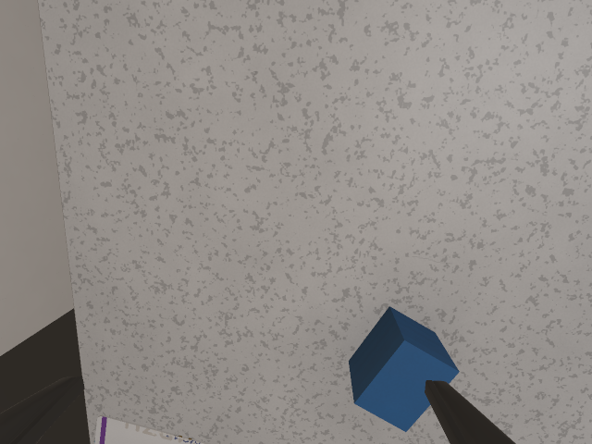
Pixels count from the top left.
Could you work out the distance between the point at 264,207 and the block at 398,369? Answer in cm. Reply in plain English.
Answer: Just about 8.5 cm.
Could you work out the distance between the point at 493,250 and the point at 551,307? Answer in cm. Reply in plain English.
Answer: Just about 3.9 cm.
Could you work out the distance between the point at 147,6 and the point at 92,84? Answer in cm. Reply in plain English.
Answer: Just about 3.9 cm.
Could you work out the distance between the point at 559,211 and the point at 417,437? Answer in cm. Reply in plain English.
Answer: Just about 12.8 cm.
